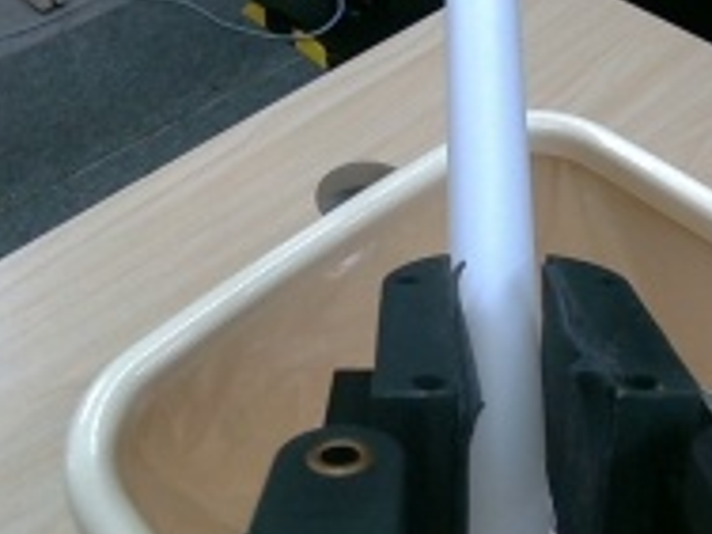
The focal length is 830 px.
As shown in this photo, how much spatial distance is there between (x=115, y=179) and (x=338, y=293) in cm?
120.6

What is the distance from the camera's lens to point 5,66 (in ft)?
5.013

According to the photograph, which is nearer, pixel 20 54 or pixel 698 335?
pixel 698 335

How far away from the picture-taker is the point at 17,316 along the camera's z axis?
36.2cm

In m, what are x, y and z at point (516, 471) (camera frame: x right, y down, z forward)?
(0.018, 0.023, 0.089)

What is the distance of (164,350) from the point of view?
0.164 meters

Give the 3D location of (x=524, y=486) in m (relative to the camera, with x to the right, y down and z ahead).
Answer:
(0.019, 0.024, 0.089)

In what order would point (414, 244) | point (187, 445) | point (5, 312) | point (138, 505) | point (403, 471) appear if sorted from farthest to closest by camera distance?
point (5, 312) > point (414, 244) > point (187, 445) > point (138, 505) > point (403, 471)

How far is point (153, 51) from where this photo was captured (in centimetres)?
155.9

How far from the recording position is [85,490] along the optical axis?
145 millimetres

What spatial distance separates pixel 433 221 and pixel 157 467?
0.090 metres

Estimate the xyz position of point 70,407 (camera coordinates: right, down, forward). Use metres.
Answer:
(-0.111, 0.055, 0.333)

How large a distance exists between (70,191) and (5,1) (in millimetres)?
567

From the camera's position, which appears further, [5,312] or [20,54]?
[20,54]

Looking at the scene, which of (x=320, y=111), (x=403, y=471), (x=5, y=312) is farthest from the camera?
(x=320, y=111)

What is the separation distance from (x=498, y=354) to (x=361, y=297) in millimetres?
113

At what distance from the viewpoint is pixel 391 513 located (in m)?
0.063

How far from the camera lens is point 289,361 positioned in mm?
202

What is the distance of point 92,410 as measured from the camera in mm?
154

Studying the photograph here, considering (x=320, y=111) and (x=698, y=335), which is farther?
(x=320, y=111)

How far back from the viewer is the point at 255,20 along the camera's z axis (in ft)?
5.328

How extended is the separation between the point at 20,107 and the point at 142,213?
1174 mm

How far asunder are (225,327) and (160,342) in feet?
0.048
